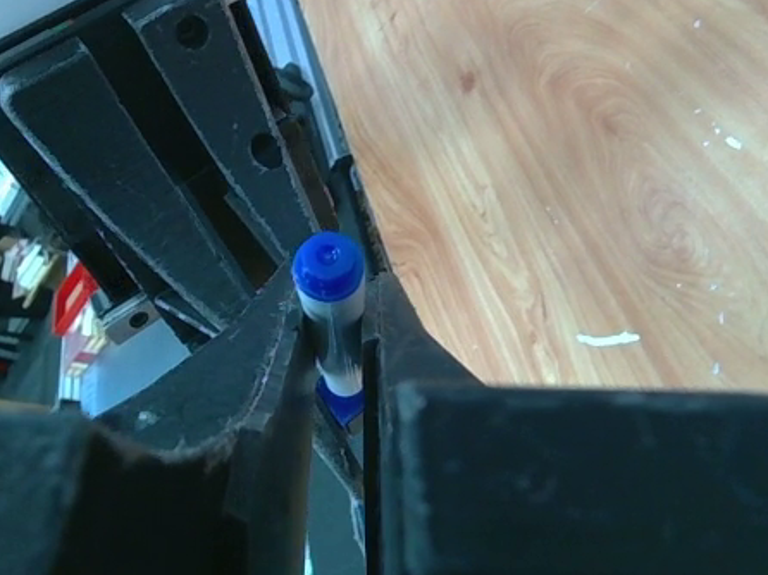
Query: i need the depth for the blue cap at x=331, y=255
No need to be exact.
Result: 11 centimeters
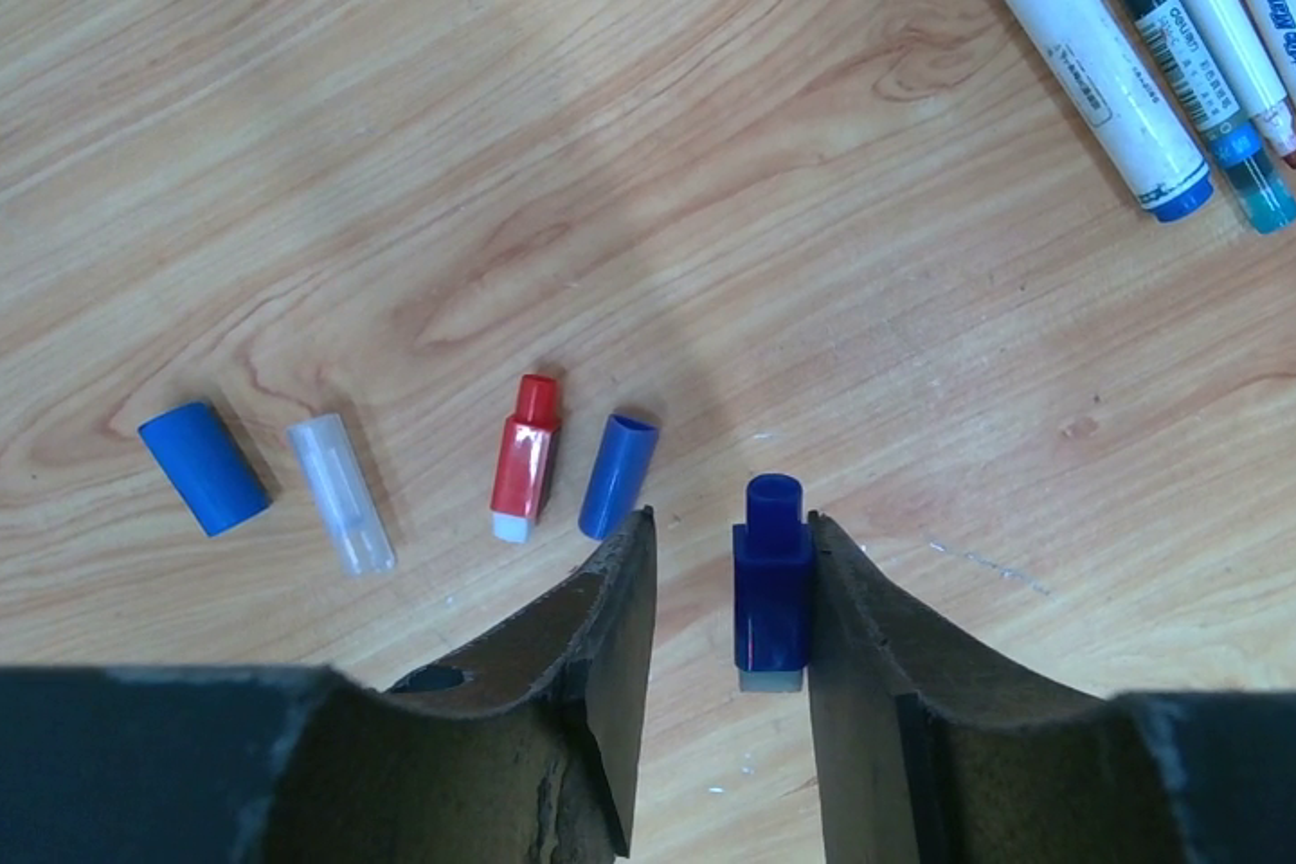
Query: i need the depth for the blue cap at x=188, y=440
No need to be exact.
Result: 18 centimeters
